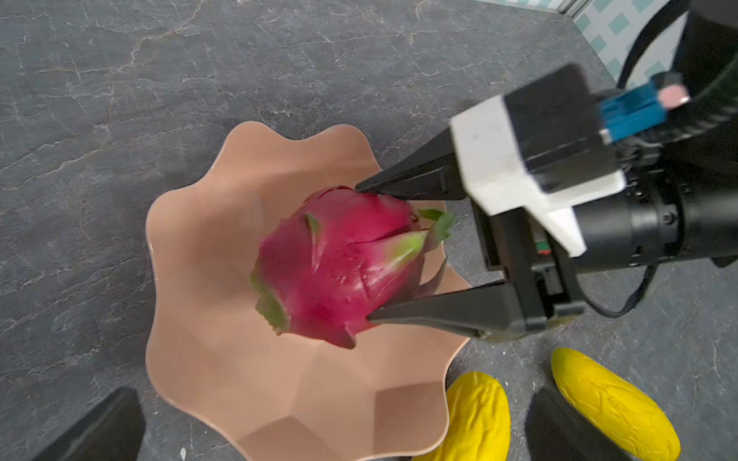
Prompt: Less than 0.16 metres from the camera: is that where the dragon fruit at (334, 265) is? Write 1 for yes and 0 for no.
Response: 0

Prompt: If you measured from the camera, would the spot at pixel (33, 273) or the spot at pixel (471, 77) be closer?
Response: The spot at pixel (33, 273)

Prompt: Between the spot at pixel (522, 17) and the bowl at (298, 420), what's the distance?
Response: Around 0.742 metres

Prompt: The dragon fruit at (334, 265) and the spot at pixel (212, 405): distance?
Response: Around 0.114 metres

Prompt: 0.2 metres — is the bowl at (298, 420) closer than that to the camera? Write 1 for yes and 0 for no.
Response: 0

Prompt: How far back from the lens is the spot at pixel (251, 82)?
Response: Around 0.404 metres

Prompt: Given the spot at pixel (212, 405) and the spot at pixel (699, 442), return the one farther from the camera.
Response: The spot at pixel (699, 442)

